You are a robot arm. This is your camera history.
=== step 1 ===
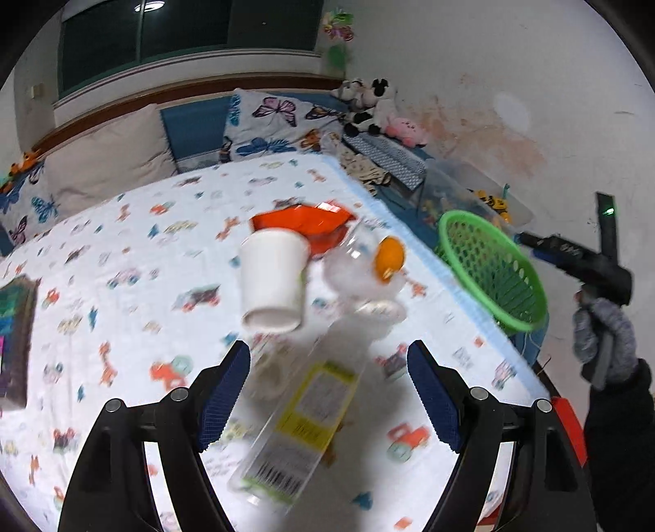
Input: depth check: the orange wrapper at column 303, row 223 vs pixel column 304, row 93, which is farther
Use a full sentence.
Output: Out of the orange wrapper at column 303, row 223 and pixel column 304, row 93, the one further from the camera is pixel column 304, row 93.
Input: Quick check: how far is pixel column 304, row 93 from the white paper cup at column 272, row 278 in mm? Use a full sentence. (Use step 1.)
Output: A straight line from pixel column 304, row 93 to the white paper cup at column 272, row 278 would be 1316 millimetres long.
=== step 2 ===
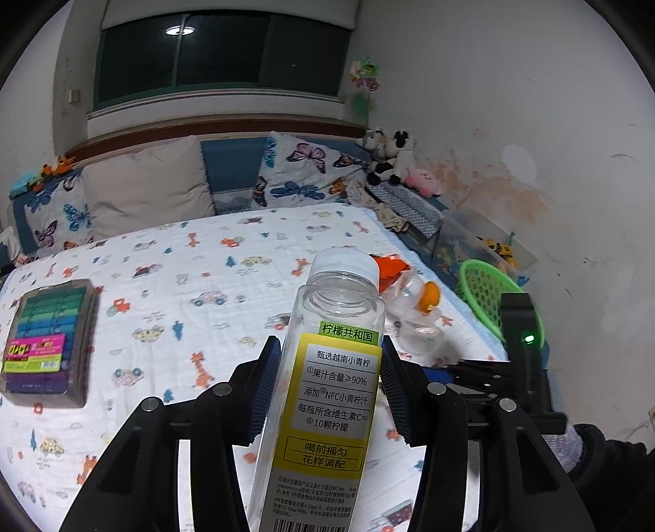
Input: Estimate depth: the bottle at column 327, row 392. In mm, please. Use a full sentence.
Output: The bottle at column 327, row 392 appears at a camera distance of 91 millimetres.
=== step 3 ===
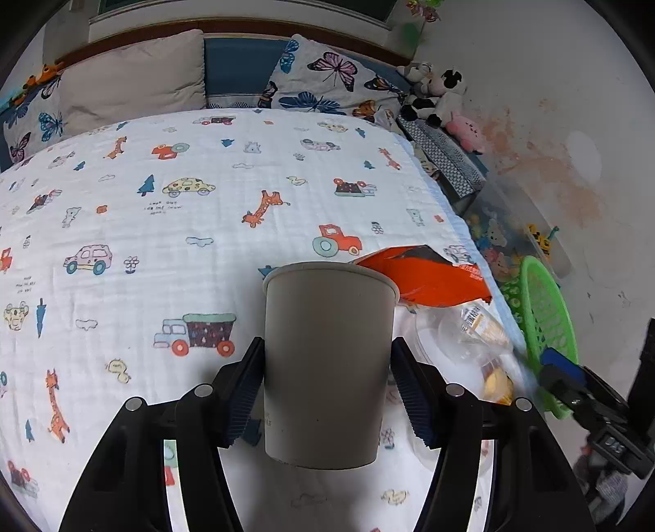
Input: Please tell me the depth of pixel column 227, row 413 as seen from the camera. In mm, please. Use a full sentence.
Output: Pixel column 227, row 413 sits 66 millimetres from the camera.
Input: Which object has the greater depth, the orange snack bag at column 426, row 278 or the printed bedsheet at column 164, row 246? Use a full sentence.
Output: Of the orange snack bag at column 426, row 278 and the printed bedsheet at column 164, row 246, the more distant from the viewpoint is the printed bedsheet.
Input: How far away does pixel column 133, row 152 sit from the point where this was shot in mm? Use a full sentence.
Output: From the lens, pixel column 133, row 152 is about 200 millimetres away.
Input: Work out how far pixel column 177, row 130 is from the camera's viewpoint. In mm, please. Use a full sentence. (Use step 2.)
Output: Pixel column 177, row 130 appears at a camera distance of 1060 millimetres.
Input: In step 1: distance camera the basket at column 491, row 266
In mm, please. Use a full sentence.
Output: By my estimate, the basket at column 491, row 266 is 482 millimetres from the camera.
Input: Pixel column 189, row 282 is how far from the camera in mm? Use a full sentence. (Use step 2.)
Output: From where the picture was taken, pixel column 189, row 282 is about 359 millimetres away.
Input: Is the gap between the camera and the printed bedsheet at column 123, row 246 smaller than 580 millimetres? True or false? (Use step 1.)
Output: true
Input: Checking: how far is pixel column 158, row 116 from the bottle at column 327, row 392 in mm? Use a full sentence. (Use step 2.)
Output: The estimated distance from the bottle at column 327, row 392 to pixel column 158, row 116 is 1996 millimetres.
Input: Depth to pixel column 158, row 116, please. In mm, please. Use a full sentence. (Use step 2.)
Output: The image puts pixel column 158, row 116 at a depth of 1189 millimetres.
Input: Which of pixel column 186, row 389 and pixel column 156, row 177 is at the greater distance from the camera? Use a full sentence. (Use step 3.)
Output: Of pixel column 186, row 389 and pixel column 156, row 177, the camera is farther from pixel column 156, row 177.
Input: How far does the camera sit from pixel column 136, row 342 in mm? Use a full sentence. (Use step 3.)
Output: The camera is separated from pixel column 136, row 342 by 124 millimetres.
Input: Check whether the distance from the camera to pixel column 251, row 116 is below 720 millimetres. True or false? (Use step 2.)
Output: false
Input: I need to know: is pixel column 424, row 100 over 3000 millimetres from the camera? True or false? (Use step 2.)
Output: false
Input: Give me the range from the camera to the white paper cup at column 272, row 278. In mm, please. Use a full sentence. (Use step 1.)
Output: The camera sees the white paper cup at column 272, row 278 at a depth of 216 millimetres.
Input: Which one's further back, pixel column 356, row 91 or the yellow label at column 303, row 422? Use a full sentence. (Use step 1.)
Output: When pixel column 356, row 91 and the yellow label at column 303, row 422 are compared by camera distance, the farther is pixel column 356, row 91.
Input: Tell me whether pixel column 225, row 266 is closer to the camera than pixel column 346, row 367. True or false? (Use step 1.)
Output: false
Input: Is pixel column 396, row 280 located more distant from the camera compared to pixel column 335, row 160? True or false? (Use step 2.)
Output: false
